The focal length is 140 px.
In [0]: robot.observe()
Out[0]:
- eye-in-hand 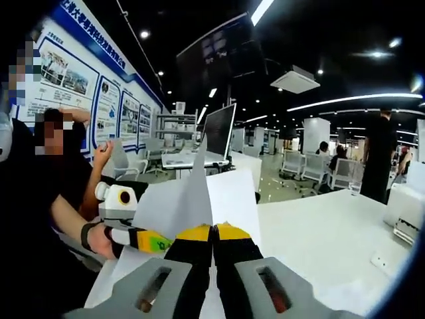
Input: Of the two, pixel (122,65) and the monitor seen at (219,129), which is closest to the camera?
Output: monitor seen at (219,129)
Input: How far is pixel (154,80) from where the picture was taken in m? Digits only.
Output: 3.30
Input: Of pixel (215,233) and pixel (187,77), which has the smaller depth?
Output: pixel (215,233)
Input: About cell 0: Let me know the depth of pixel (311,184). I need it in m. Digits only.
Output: 2.85
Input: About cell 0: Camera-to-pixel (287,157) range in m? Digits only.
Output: 3.27
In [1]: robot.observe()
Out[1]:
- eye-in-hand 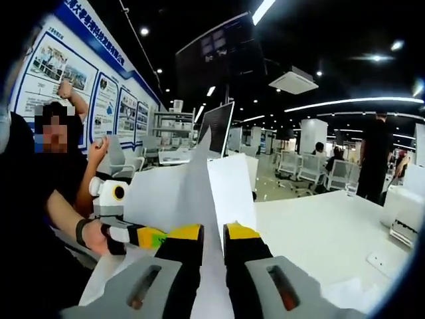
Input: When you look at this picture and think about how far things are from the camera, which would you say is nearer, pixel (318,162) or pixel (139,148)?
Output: pixel (318,162)
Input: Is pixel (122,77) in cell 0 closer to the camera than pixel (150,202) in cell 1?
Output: no
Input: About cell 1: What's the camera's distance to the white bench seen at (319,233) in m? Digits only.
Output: 0.27
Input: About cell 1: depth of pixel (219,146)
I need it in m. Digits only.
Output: 0.59
